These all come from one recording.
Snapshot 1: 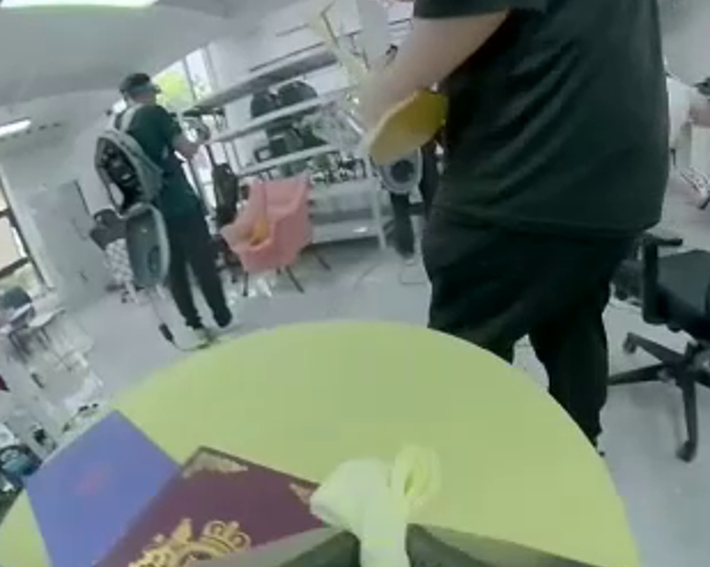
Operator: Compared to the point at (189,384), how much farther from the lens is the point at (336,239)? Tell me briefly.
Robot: Close to 11.5 ft.
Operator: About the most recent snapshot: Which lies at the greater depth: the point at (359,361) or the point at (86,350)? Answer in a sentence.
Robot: The point at (86,350) is deeper.
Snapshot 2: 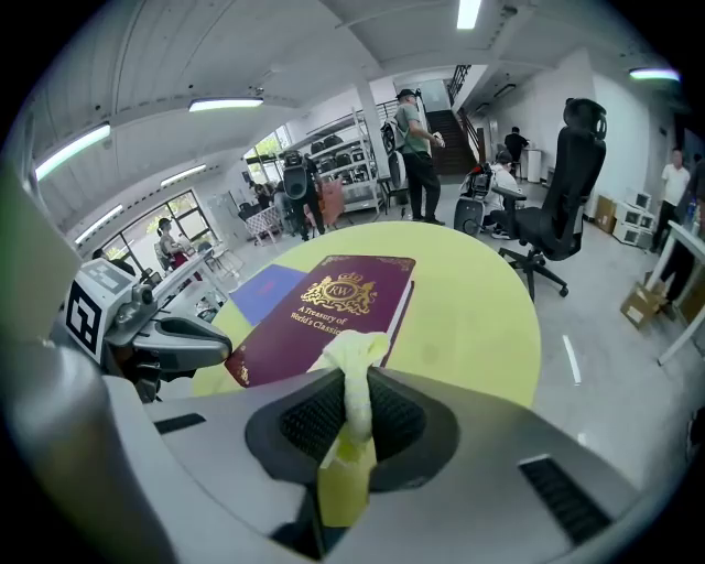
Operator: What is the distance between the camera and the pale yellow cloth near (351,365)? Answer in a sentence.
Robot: It's 0.3 ft away.
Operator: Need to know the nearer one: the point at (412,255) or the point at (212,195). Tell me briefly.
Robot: The point at (412,255).
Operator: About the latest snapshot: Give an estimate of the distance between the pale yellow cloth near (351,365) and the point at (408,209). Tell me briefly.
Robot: Approximately 10.7 ft.
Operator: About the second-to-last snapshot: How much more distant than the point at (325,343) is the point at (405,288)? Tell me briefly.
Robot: 6.7 ft farther.
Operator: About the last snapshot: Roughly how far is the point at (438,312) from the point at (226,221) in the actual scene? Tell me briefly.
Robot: Somewhere around 22.5 ft.
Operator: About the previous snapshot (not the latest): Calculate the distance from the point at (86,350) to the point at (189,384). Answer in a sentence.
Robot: I get 12.3 ft.
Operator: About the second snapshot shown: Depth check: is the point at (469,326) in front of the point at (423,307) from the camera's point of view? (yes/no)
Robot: Yes
